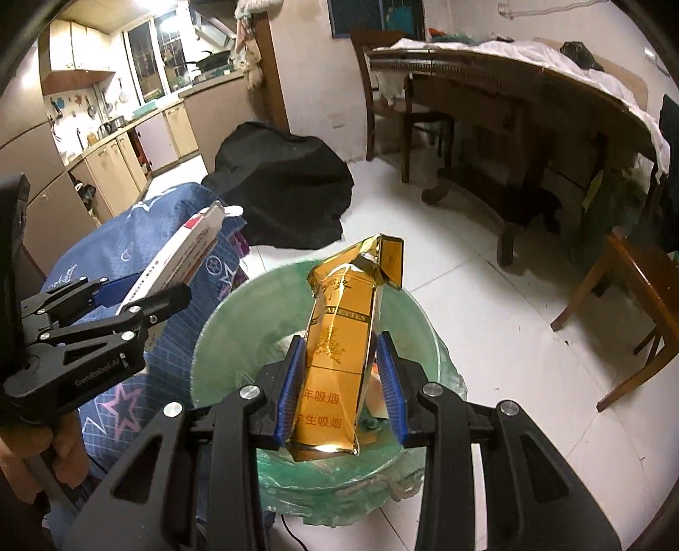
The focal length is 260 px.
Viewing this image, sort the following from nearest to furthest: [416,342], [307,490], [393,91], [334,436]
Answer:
[334,436], [307,490], [416,342], [393,91]

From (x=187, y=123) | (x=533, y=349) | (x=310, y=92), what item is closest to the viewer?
(x=533, y=349)

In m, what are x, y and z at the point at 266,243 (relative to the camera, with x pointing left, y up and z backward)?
(0.333, 0.166, -1.106)

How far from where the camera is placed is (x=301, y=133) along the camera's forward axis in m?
1.365

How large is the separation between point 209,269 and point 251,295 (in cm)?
22.5

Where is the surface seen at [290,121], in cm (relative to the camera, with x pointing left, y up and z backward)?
(29.7, 93.1, -128.7)

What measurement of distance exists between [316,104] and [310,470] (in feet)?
5.376

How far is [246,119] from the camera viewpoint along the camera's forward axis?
4.536ft

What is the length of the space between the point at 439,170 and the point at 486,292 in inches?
23.69

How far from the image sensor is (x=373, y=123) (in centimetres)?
144.2

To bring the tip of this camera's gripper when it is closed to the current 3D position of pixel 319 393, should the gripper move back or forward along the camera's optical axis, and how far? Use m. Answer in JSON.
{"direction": "back", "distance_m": 0.036}

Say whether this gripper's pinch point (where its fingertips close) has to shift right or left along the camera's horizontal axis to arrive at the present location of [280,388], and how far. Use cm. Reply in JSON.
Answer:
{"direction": "left", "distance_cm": 2.2}

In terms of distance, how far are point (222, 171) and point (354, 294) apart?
4.345 ft

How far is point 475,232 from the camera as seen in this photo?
102.3 cm

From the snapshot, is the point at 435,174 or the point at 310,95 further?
the point at 435,174

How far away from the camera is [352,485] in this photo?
0.144 m

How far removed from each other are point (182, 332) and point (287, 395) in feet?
0.893

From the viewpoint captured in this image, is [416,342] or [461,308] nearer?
[416,342]

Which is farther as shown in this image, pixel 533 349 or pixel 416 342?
pixel 533 349

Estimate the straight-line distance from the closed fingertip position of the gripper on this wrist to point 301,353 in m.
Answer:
0.032

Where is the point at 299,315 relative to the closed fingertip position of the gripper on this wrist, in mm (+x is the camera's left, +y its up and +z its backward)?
(57, -8, -205)

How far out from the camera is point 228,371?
0.864ft

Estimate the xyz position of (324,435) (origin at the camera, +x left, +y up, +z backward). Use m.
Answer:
(0.007, -0.056, -0.083)

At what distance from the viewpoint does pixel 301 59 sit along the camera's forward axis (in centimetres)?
103.9

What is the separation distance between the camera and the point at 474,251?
0.947 metres

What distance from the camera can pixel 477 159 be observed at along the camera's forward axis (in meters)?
0.957

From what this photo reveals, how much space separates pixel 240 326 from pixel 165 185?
2665 millimetres
